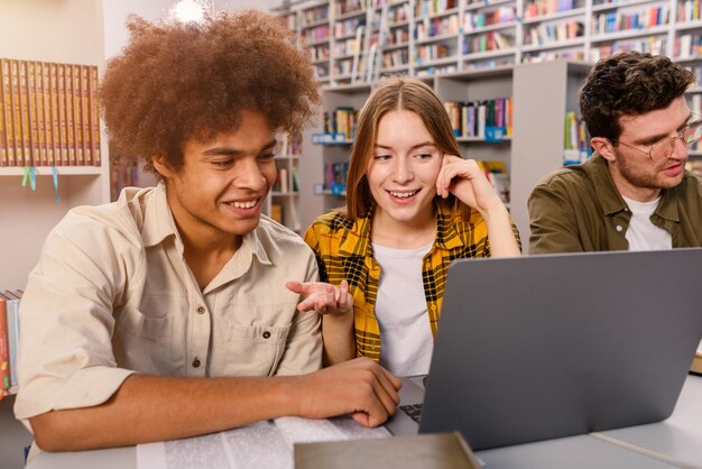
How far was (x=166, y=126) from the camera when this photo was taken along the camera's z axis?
1151mm

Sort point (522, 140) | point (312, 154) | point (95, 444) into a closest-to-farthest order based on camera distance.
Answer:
1. point (95, 444)
2. point (522, 140)
3. point (312, 154)

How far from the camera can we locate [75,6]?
2150 mm

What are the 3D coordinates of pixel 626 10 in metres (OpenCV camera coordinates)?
(3.20, -2.60, 7.22)

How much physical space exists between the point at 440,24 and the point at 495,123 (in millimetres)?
5577

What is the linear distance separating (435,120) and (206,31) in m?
0.64

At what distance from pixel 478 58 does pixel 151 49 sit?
808 cm

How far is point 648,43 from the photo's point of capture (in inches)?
273

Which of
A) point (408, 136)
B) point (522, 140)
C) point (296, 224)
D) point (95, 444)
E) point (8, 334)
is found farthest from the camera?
point (296, 224)

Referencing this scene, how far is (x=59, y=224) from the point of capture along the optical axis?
1.06 metres

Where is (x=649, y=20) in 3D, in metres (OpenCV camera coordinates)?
(3.33, -2.38, 6.91)

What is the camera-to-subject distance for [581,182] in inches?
74.1

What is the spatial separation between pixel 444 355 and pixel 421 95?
105 centimetres

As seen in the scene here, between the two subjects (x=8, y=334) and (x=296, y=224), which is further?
(x=296, y=224)

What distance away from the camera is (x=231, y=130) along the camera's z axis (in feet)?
3.66

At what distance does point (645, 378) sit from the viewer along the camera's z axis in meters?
0.85

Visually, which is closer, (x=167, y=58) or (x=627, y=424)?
(x=627, y=424)

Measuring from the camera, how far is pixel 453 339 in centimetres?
68

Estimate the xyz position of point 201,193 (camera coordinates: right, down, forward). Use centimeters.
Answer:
(-27, -7, 112)

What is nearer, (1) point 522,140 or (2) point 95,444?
(2) point 95,444

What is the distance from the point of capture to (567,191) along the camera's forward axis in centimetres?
185

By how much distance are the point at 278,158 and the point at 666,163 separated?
15.9 ft

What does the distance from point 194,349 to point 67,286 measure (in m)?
0.29
